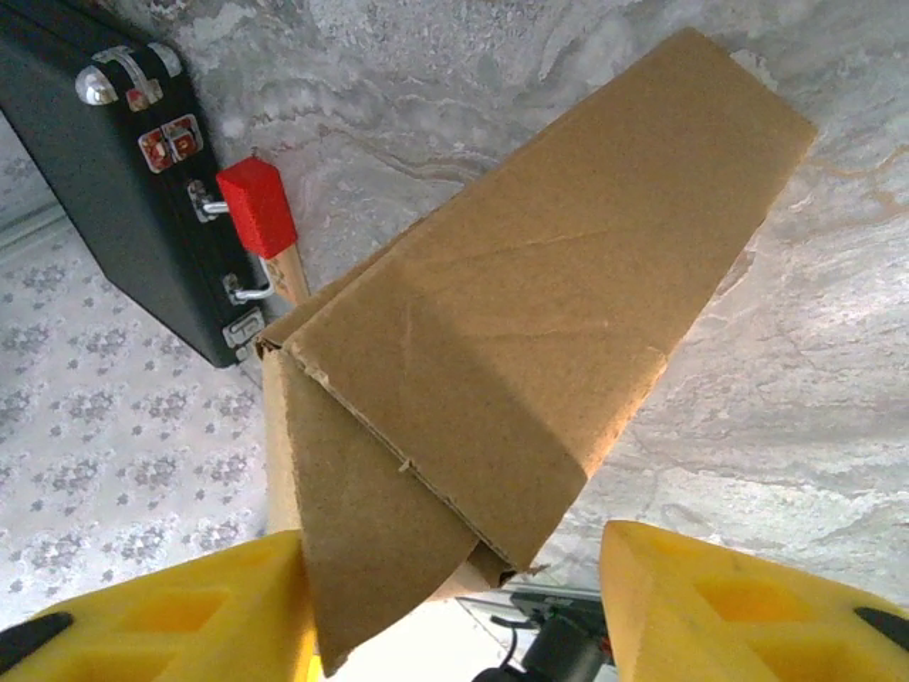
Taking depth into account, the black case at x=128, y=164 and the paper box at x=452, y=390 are 36.1 centimeters apart.
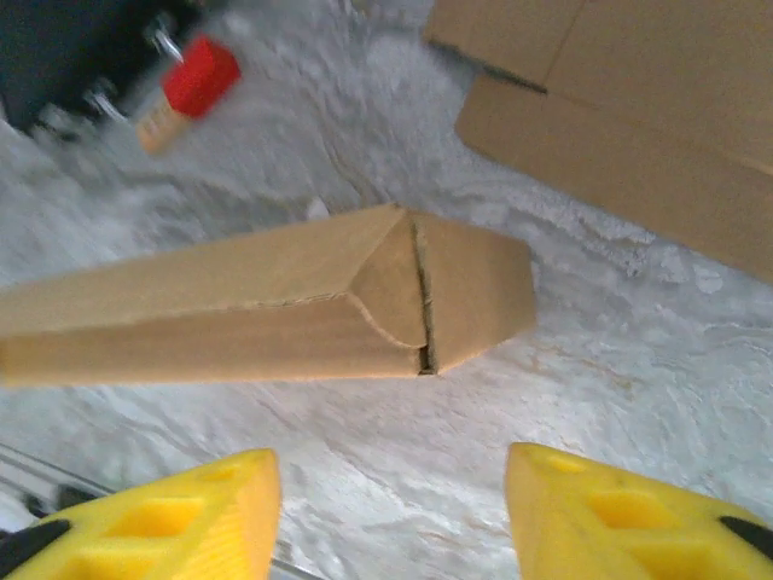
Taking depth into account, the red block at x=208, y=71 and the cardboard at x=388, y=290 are 32.7 centimeters apart.
